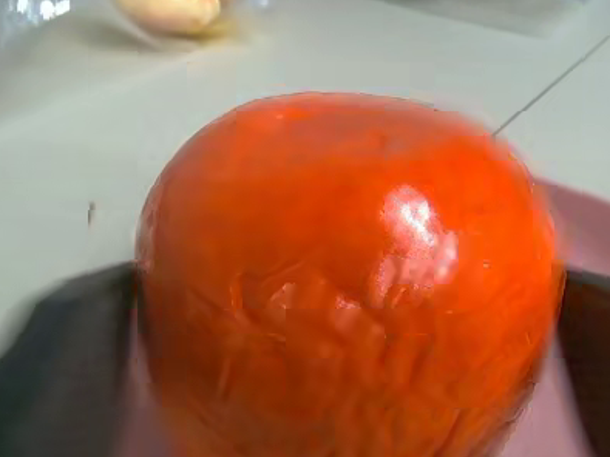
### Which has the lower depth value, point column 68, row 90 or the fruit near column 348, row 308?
The fruit near column 348, row 308, by the look of it.

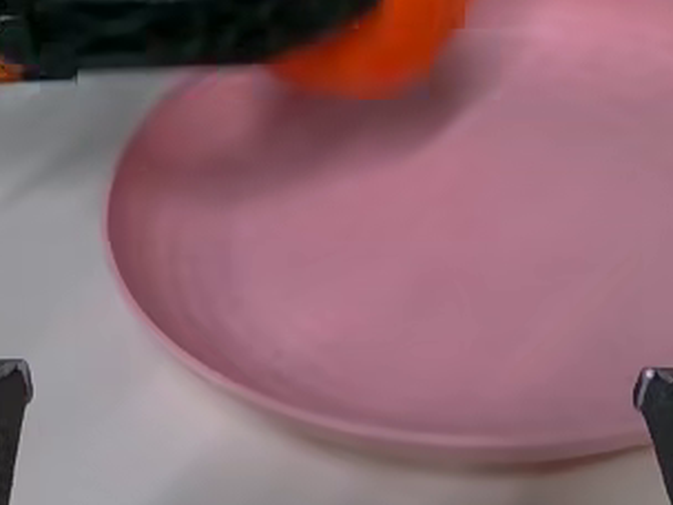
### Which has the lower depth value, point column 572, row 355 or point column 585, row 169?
Point column 572, row 355, by the look of it.

